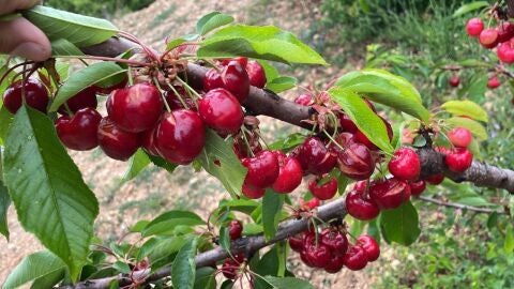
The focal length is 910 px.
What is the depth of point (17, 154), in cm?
40.7
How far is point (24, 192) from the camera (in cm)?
40.1
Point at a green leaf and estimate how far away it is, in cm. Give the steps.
Location: (258, 45)
Opposite edges: (205, 40), (326, 62)
Apparent span = √((326 - 205)² + (62 - 40)²) = 123 px
True span ≈ 5.7 cm
Distance from the camera = focal length · true span / apparent span = 910 · 5.7 / 123 = 42.2 cm
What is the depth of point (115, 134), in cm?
42.7
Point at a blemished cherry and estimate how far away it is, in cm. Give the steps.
Location: (135, 107)
Opposite edges: (107, 111), (163, 103)
Apparent span = √((163 - 107)² + (111 - 103)²) = 57 px
True span ≈ 2.6 cm
Distance from the camera = focal length · true span / apparent span = 910 · 2.6 / 57 = 41.5 cm
